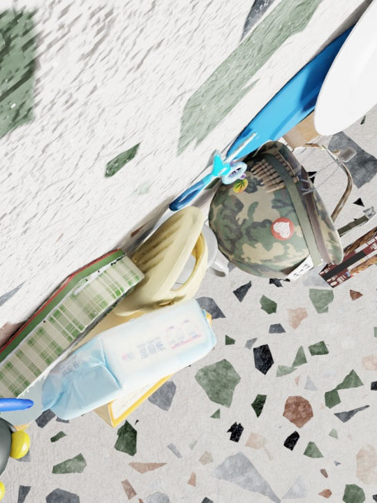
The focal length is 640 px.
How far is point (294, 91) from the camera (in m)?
0.727
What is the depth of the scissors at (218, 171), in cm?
70.6
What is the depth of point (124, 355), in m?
0.847
